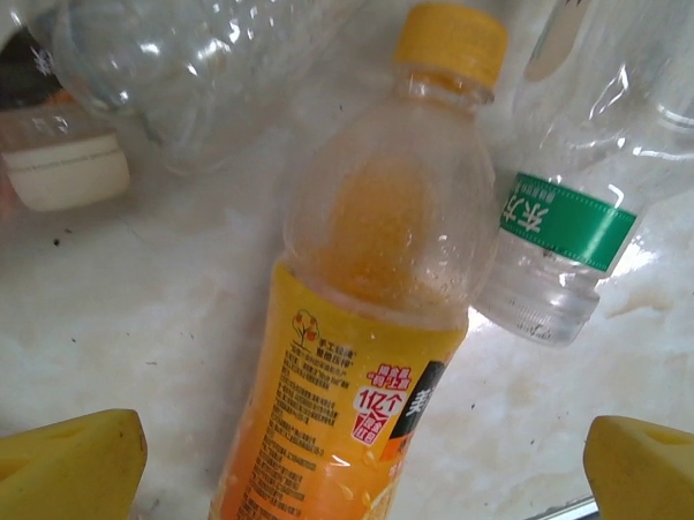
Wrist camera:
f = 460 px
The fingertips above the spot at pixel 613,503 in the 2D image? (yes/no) yes
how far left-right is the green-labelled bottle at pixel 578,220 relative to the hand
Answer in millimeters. right by 62 mm
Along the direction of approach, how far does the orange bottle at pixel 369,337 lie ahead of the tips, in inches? ~1.1 in
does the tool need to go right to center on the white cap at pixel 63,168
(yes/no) no
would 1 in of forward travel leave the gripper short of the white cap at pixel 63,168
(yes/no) yes
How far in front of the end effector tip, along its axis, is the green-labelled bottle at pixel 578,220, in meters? ~0.056 m
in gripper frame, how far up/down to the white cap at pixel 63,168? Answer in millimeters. up by 41 mm
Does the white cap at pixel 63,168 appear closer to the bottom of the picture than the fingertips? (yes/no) no
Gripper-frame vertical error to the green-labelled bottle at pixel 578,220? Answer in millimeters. up by 27 mm
